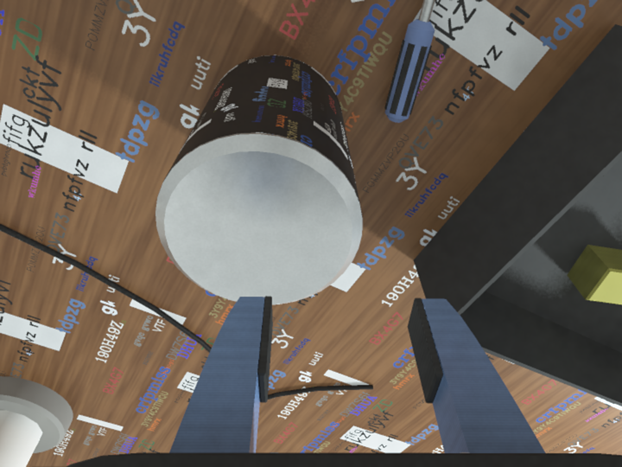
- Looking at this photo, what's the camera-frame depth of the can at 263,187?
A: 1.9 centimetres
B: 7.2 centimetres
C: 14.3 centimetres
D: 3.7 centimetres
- C
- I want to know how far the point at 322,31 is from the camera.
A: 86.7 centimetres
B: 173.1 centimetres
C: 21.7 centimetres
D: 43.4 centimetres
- C
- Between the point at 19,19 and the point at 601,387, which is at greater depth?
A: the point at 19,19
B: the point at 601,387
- B
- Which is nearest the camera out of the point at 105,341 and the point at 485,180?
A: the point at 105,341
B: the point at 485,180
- B
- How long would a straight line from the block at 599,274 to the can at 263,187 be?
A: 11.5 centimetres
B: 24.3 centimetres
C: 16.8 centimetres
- B
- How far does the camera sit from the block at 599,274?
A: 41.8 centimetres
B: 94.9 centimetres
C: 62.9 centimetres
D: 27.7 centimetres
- D
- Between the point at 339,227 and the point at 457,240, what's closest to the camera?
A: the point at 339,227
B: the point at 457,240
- A
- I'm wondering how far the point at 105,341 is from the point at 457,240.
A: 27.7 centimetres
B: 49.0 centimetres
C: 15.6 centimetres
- A
